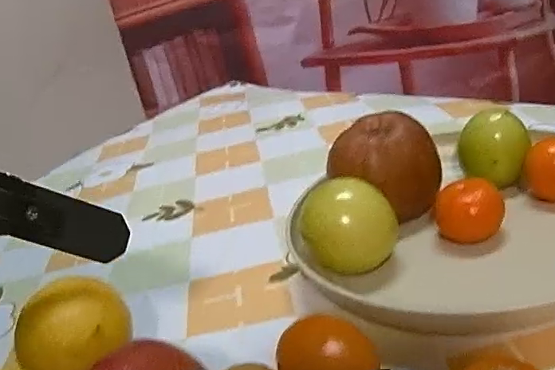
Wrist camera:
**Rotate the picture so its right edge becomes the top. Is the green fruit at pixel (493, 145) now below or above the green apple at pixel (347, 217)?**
above

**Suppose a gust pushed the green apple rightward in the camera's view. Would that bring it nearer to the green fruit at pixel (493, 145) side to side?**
yes

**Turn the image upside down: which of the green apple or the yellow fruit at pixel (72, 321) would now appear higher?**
the yellow fruit

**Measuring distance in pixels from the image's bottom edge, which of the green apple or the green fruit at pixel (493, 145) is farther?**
the green fruit

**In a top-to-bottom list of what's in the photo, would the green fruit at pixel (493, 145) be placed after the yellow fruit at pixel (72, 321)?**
no

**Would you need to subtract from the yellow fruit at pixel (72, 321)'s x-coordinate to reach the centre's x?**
no

